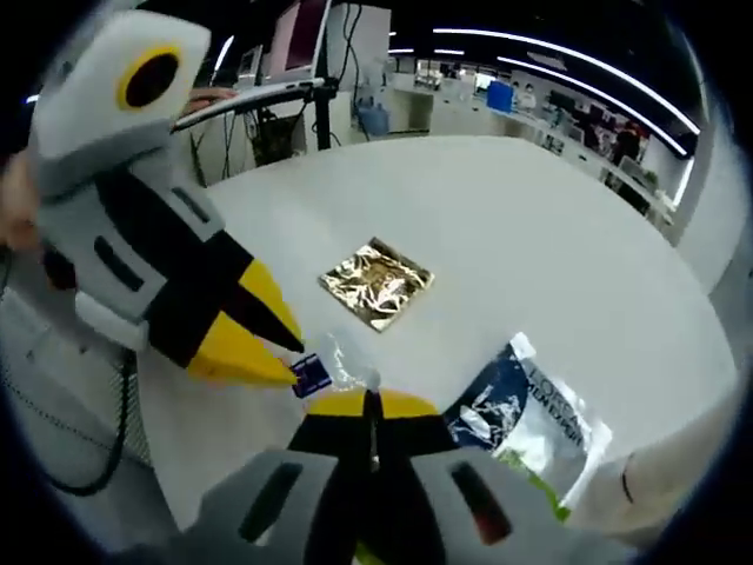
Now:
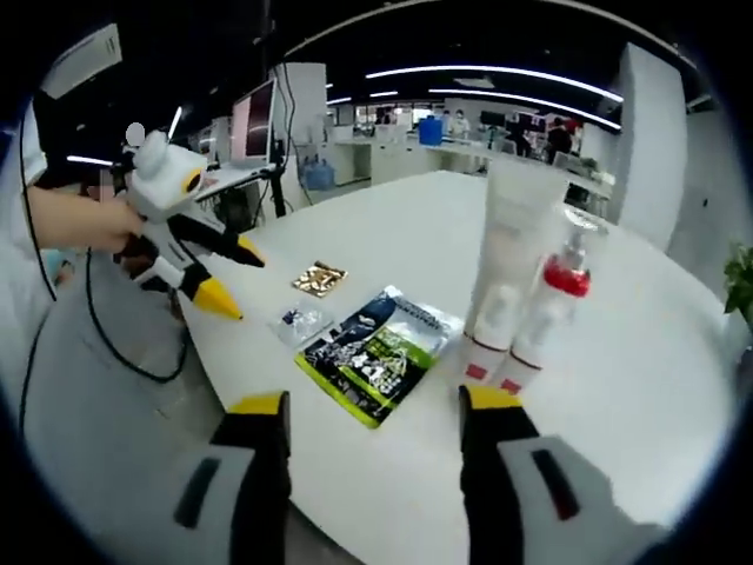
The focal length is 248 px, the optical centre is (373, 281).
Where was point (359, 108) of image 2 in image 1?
[421, 62]
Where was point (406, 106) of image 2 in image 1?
[470, 68]
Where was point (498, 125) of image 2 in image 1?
[565, 109]
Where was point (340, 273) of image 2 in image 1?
[420, 275]
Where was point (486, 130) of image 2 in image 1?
[552, 110]
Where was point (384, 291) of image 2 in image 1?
[509, 344]
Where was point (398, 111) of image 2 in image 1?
[461, 72]
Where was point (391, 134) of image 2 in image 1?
[456, 90]
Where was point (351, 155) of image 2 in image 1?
[407, 106]
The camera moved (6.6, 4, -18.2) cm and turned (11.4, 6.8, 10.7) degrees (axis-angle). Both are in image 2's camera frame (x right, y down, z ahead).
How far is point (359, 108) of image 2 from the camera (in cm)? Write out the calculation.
Match in image 1: (421, 62)
Lens distortion: too large to triangulate
Depth ≈ 463.4 cm
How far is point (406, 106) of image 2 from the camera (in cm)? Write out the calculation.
Match in image 1: (470, 68)
Lens distortion: too large to triangulate
Depth ≈ 458.2 cm
